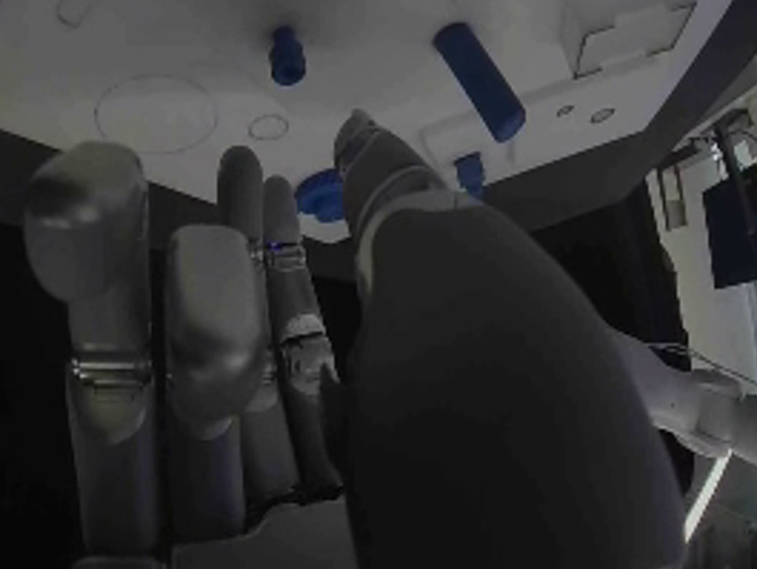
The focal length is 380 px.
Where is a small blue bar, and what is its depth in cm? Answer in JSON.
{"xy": [478, 75], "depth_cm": 15.2}
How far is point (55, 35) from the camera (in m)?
0.109
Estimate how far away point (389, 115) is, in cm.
24.0
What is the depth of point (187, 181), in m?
0.252
